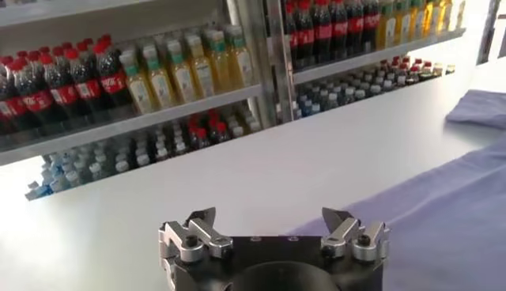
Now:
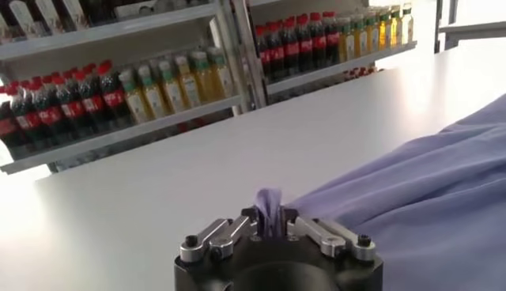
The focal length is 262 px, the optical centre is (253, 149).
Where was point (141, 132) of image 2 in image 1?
[145, 124]
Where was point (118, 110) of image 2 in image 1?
[118, 97]
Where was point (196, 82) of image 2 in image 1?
[210, 67]
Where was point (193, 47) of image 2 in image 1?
[206, 22]
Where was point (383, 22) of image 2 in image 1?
[430, 3]
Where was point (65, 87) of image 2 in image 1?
[54, 67]
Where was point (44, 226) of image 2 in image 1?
out of view
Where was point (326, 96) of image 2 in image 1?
[394, 108]
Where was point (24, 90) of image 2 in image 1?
[7, 69]
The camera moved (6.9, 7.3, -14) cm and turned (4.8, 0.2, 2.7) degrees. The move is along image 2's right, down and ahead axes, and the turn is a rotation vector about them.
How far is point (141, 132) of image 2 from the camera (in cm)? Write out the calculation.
In image 1: (145, 124)
Lens distortion: small
Corrected for the turn = (145, 124) rotated by (-4.8, -0.2, -2.7) degrees = (144, 151)
Shift in y = 151 - 132 = 19 px
Pixels from centre = 151 - 149 = 2 px
Depth = (focal length * move down - pixels from centre * move ahead) / shift = (262 * 7.3 - 2 * (-14)) / 19 = (1912.6 - (-28)) / 19 = 1940.6 / 19 = 102.1 cm
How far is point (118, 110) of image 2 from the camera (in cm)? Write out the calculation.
In image 1: (118, 97)
Lens distortion: small
Corrected for the turn = (118, 97) rotated by (-4.8, -0.2, -2.7) degrees = (117, 126)
Shift in y = 126 - 110 = 16 px
Pixels from centre = 126 - 149 = -23 px
Depth = (focal length * move down - pixels from centre * move ahead) / shift = (262 * 7.3 - (-23) * (-14)) / 16 = (1912.6 - 322) / 16 = 1590.6 / 16 = 99.4 cm
